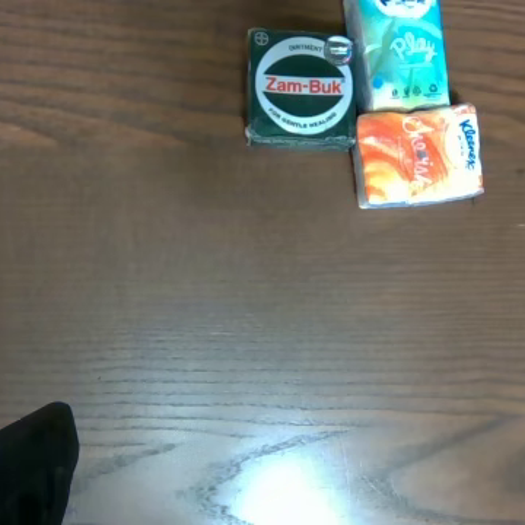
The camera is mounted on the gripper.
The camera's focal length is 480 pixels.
**Question:** Which way should the orange tissue packet at x=414, y=155 slide to get closer to the centre of the photo, left or right?
**Answer:** left

**Question:** Assuming x increases rightward, does the orange tissue packet at x=414, y=155 have a larger x-coordinate than the image's centre pixel?
**Answer:** yes

**Question:** Trimming the image upward from its lower edge, which of the orange tissue packet at x=414, y=155 or the teal packet at x=393, y=26 is the last to be trimmed off?
**Answer:** the teal packet

